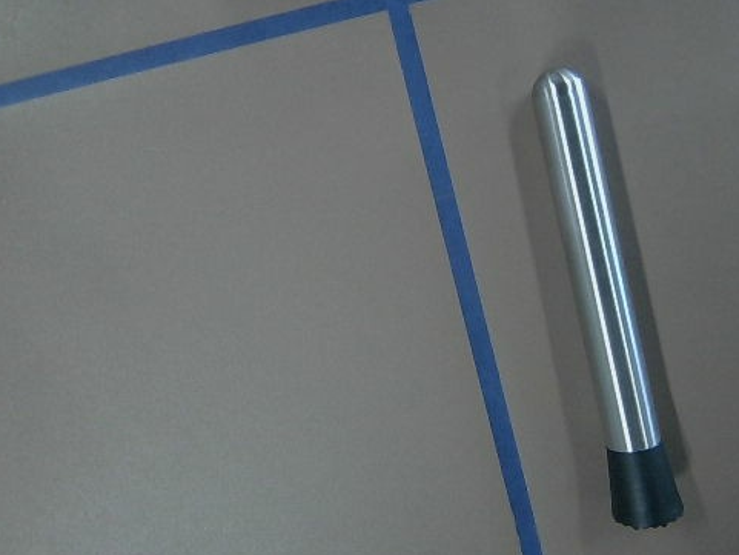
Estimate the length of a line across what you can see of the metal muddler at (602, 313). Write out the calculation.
Physical size ~ 20.6 cm
Endpoints: (548, 73), (651, 526)
Size in the image = sqrt((651 - 548)**2 + (526 - 73)**2) = 465 px
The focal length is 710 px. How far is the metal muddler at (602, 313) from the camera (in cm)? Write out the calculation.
Distance from the camera = focal length * physical size / size in the image = 710 * 20.6 / 465 = 31.5 cm
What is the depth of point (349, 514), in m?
0.345
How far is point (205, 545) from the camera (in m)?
0.346
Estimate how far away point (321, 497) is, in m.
0.344
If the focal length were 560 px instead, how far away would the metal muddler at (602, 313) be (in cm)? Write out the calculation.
Distance from the camera = focal length * physical size / size in the image = 560 * 20.6 / 465 = 24.8 cm
